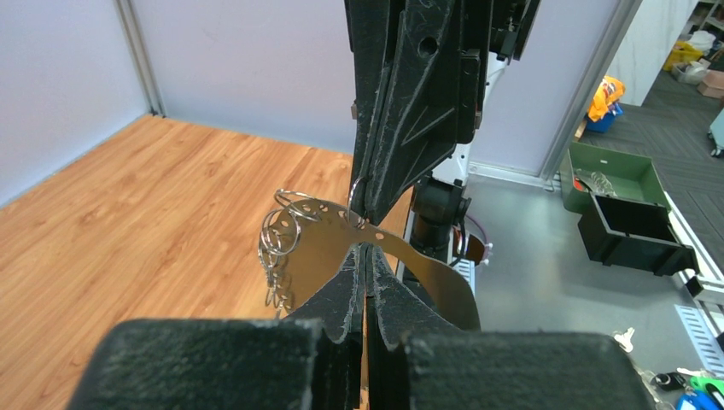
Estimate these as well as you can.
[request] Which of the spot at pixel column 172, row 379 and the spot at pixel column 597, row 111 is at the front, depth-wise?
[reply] The spot at pixel column 172, row 379 is nearer the lens.
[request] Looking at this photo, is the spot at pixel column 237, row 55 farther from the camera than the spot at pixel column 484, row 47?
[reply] yep
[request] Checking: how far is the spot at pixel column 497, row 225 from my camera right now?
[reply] That's 0.732 meters.
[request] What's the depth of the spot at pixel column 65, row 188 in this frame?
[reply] Depth: 0.703 meters.
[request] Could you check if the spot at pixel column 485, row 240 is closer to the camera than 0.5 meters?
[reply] nope
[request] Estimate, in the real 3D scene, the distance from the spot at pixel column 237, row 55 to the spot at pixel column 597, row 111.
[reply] 2.683 meters or so.
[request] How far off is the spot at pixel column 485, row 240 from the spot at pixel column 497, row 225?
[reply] My estimate is 0.060 meters.
